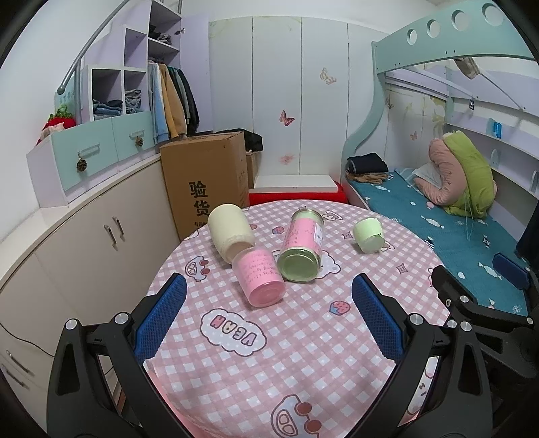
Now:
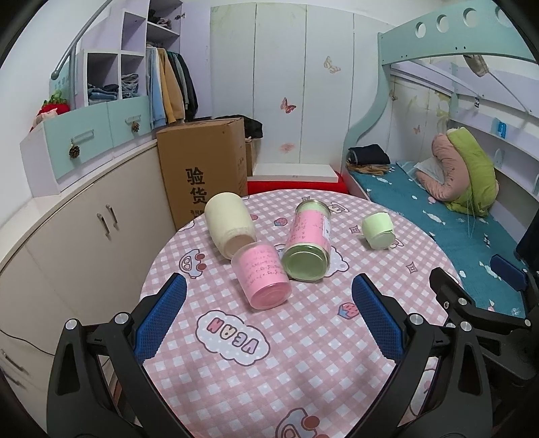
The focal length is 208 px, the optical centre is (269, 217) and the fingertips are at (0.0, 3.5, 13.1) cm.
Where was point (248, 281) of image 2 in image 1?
[246, 281]
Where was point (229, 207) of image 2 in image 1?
[229, 217]
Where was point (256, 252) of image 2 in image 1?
[254, 255]
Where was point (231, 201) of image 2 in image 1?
[232, 212]
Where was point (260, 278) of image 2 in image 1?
[257, 278]
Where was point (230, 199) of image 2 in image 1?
[231, 210]
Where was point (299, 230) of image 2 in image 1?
[293, 236]
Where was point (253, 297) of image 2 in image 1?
[250, 295]
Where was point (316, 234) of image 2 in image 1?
[308, 239]
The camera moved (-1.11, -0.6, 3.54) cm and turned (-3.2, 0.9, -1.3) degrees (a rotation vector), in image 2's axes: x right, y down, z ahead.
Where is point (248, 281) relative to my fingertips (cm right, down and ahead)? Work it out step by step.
Same point in image 1: (246, 281)
Lens distortion: small
With the camera's turn undone = (246, 281) rotated by (3.2, -0.9, 1.3) degrees = (242, 268)
Shift in y = 268 − 281 = -13 px
Pixels from centre = 268 − 217 = 51 px
Depth = (focal length × move down − pixels from centre × move ahead) / shift = (208 × (-0.6) − 51 × 3.54) / (-13) = (-124.8 − 180.54) / (-13) = -305.34 / (-13) = 23.5 cm
Right of the camera ≈ -2.5 cm
Down from the camera ≈ 7.6 cm
From the fingertips = (right, down, depth) − fingertips = (-2.5, 7.6, 23.5) − (0.0, 3.5, 13.1) = (-2.5, 4.1, 10.4) cm
Between the fingers? no
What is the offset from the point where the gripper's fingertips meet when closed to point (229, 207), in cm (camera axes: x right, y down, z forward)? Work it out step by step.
Same point in image 1: (229, 217)
Lens distortion: small
With the camera's turn undone = (229, 217) rotated by (3.2, -0.9, 1.3) degrees = (226, 204)
Shift in x = 226 − 229 = -3 px, too small to triangulate
Estimated depth ≈ 33.5 cm
Right of the camera ≈ -6.6 cm
Down from the camera ≈ -1.7 cm
From the fingertips = (right, down, depth) − fingertips = (-6.6, -1.7, 33.5) − (0.0, 3.5, 13.1) = (-6.6, -5.2, 20.4) cm
Between the fingers? no
